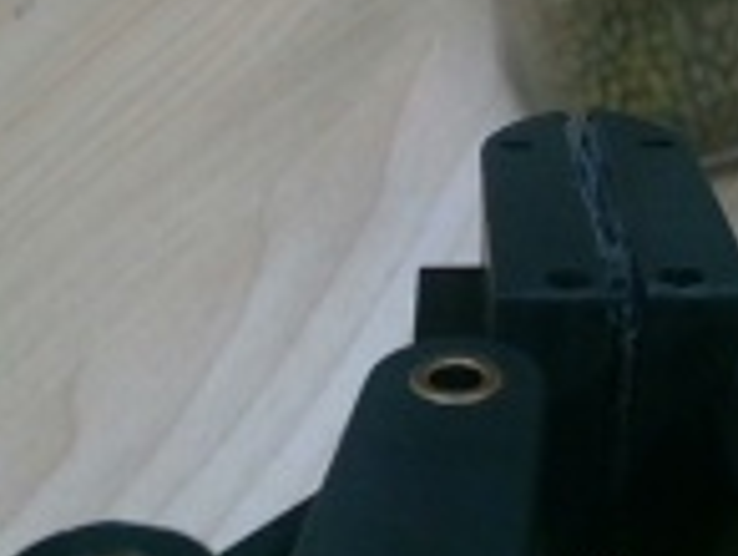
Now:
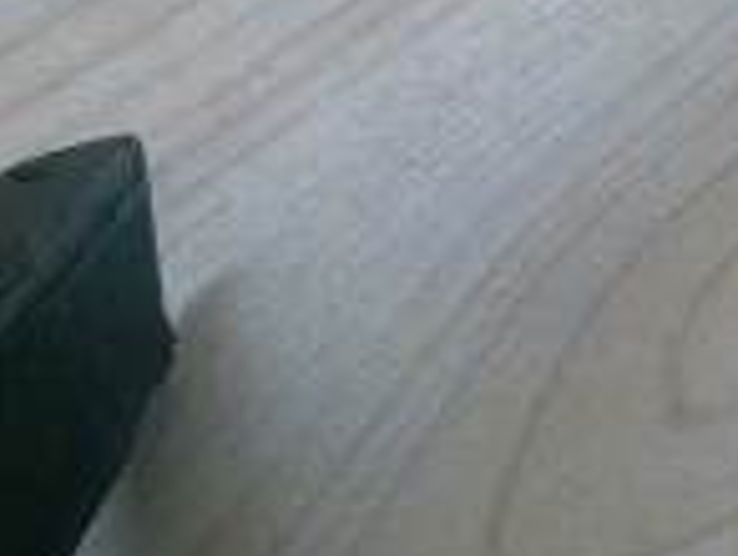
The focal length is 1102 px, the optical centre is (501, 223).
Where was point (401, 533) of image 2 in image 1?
out of view
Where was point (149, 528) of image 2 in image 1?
out of view
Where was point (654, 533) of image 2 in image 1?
out of view
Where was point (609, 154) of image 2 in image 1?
out of view
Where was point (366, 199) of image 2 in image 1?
out of view
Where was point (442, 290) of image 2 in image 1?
out of view
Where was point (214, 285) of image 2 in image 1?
out of view
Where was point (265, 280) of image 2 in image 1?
out of view
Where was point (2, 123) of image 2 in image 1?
out of view
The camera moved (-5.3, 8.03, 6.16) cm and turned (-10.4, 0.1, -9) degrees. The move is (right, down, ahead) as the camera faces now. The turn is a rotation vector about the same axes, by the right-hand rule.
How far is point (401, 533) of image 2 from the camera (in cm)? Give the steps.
Same point in image 1: out of view, so can't triangulate
Depth ~ 9.6 cm
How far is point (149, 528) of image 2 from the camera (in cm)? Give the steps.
Same point in image 1: out of view, so can't triangulate
Depth ~ 9.6 cm
